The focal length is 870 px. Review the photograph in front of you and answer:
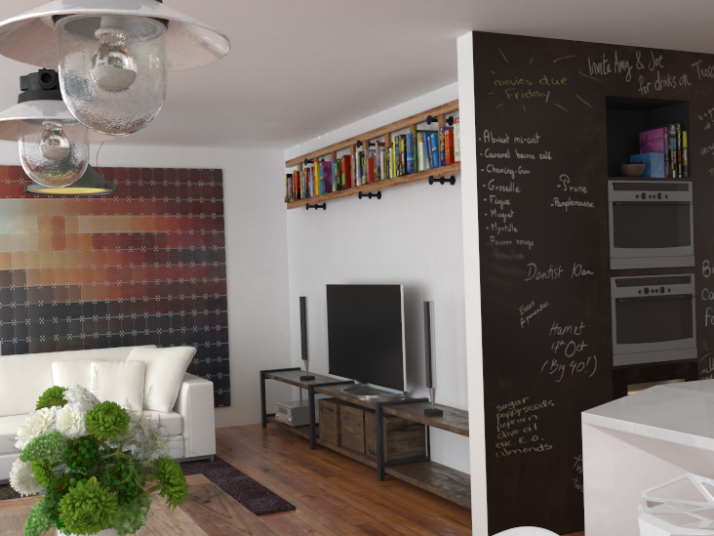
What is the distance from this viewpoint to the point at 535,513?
14.1 feet

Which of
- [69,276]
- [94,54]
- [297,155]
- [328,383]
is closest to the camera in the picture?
[94,54]

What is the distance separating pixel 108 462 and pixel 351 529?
3.01 metres

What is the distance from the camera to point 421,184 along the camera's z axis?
5758 millimetres

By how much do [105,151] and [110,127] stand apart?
6.31 metres

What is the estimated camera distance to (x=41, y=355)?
21.1 feet

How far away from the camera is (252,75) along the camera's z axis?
496cm

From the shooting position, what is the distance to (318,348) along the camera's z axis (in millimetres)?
7438

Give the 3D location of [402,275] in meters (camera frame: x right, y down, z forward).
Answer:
(0.32, 0.05, 6.04)

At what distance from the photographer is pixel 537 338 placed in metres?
4.33

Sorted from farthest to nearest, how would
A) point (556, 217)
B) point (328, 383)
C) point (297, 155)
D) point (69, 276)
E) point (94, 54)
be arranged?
point (297, 155) > point (69, 276) > point (328, 383) > point (556, 217) > point (94, 54)

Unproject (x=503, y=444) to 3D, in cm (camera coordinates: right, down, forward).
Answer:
(72, 86, 424)

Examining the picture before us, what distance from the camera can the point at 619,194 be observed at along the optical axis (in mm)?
4560

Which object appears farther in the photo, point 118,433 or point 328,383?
point 328,383

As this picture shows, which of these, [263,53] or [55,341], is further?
[55,341]

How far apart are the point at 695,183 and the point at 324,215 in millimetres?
3235

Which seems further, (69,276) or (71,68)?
(69,276)

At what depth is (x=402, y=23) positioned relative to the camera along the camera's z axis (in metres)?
4.03

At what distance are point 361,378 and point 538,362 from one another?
212 centimetres

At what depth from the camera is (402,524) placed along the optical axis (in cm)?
463

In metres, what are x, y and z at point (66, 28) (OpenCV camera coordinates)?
(-0.43, -0.36, 1.29)

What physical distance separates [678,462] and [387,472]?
3127 millimetres

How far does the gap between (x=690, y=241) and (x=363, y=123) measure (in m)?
2.66
